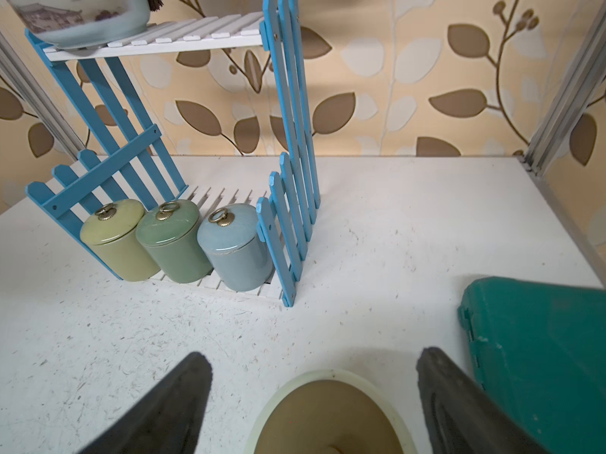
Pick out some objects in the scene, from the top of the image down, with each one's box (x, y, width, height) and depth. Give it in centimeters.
1. white porcelain pot: [9, 0, 141, 48]; 24.9 cm
2. blue white wooden shelf: [44, 12, 220, 50]; 25.1 cm
3. green ceramic jar: [136, 199, 76, 84]; 31.6 cm
4. green ceramic jar: [80, 199, 80, 82]; 32.5 cm
5. blue ceramic jar: [197, 204, 76, 87]; 29.6 cm
6. round beige bowl: [244, 369, 173, 85]; 17.5 cm

